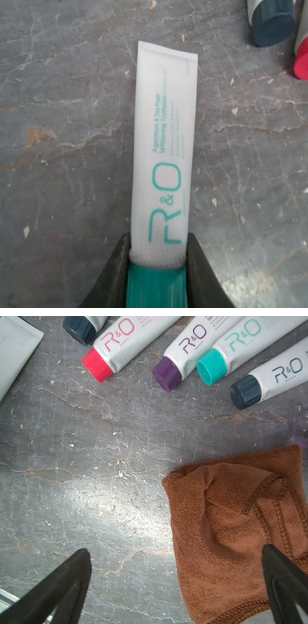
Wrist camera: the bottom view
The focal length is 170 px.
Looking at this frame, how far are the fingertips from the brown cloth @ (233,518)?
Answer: 0.094 m.
